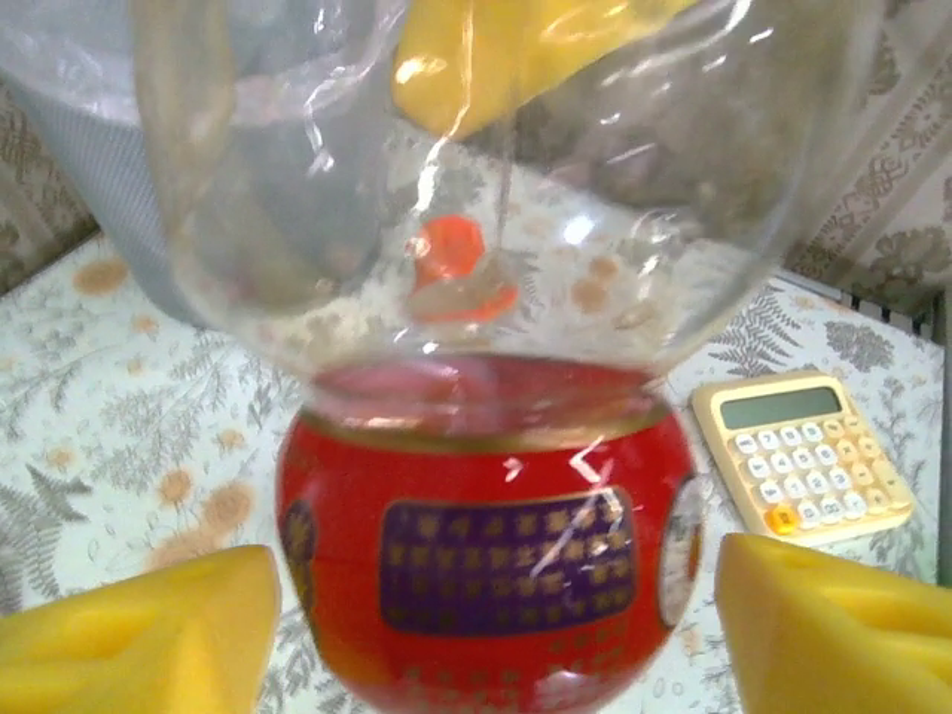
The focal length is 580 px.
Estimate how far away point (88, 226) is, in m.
0.522
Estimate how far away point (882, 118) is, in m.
0.493
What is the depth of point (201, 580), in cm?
7.9
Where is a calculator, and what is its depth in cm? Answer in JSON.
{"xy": [811, 479], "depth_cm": 40.1}
